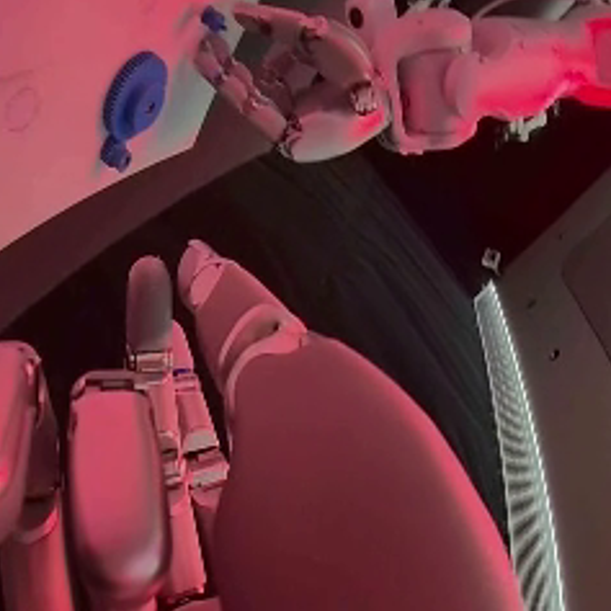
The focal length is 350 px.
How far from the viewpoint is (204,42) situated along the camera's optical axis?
0.896 ft

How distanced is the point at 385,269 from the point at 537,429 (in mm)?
1306

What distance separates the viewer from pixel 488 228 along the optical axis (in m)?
3.09

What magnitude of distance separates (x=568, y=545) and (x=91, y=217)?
209.1cm

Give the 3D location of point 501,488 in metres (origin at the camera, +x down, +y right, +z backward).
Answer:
(0.843, 1.238, -1.835)

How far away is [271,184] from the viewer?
4.545 feet

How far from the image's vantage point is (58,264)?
0.28 metres

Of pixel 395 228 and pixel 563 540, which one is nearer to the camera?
pixel 563 540

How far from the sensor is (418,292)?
7.027 feet

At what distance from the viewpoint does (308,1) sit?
1.372 feet

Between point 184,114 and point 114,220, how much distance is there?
118mm

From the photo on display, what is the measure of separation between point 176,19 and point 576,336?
2.70m

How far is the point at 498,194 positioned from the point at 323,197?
2.14m

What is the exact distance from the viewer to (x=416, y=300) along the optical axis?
2019 mm

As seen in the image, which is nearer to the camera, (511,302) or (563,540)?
(563,540)

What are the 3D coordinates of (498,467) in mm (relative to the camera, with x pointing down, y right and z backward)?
(774, 1263, -1939)

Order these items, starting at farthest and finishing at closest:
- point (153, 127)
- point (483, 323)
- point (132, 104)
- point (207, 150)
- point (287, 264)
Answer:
point (483, 323), point (287, 264), point (207, 150), point (153, 127), point (132, 104)

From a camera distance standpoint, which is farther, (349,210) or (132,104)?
(349,210)

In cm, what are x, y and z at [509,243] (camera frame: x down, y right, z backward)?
(-53.9, 195.8, -308.3)

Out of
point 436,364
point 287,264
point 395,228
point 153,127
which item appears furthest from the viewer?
point 395,228

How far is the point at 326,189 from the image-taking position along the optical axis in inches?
70.43

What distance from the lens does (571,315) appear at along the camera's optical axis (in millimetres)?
2175

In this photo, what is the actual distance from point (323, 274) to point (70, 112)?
3.833ft
